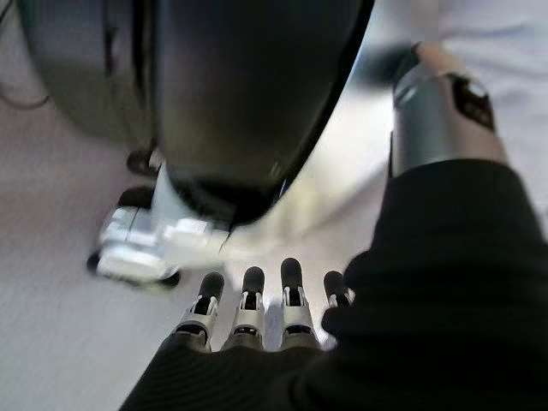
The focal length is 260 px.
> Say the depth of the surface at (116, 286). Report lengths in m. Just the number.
0.535
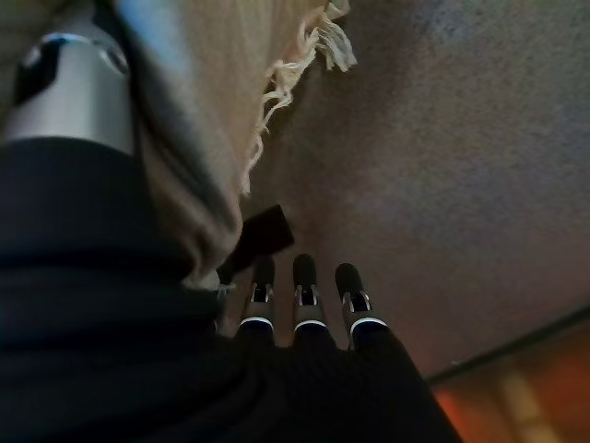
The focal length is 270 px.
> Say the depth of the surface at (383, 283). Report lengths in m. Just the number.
0.501
